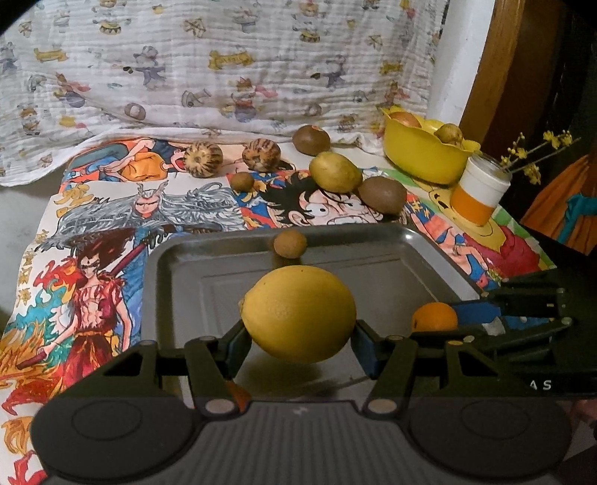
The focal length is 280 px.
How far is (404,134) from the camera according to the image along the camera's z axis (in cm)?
41.8

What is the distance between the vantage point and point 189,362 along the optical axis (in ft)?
0.270

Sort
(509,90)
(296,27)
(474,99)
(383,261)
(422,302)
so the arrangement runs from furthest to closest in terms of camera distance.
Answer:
(474,99), (509,90), (296,27), (383,261), (422,302)

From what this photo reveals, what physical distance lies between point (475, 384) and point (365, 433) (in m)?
0.037

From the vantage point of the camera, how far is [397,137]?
1.433ft

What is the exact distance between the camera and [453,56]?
1.459ft

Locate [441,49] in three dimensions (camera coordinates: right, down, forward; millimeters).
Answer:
(316, -471, 425)

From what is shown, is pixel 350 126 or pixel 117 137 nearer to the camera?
pixel 117 137

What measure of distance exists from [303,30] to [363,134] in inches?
10.26

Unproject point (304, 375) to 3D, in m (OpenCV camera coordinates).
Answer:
(0.002, 0.079, 0.176)

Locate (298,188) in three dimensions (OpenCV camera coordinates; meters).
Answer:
(-0.004, -0.096, 0.368)

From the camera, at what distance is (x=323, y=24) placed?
331 millimetres

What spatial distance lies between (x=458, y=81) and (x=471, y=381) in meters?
0.707

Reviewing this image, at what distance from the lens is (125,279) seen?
20.1cm

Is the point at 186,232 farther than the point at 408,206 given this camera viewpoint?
No

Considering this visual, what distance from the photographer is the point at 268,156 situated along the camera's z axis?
0.359m

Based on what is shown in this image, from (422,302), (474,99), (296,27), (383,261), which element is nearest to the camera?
(422,302)

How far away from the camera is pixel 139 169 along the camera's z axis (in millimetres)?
330

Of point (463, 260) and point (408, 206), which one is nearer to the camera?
point (463, 260)

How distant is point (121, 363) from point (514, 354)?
17.0 centimetres

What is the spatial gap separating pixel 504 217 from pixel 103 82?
751mm

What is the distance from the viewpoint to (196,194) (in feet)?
1.029

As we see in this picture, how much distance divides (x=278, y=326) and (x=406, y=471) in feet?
0.303
